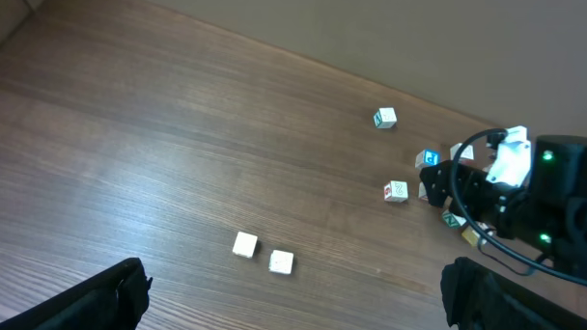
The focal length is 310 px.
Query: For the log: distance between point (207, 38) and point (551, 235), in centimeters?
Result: 63.3
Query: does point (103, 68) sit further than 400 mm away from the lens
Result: yep
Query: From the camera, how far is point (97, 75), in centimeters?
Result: 56.3
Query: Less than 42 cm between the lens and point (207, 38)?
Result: nope
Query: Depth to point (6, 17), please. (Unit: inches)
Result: 21.8
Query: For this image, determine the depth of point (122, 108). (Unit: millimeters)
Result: 546
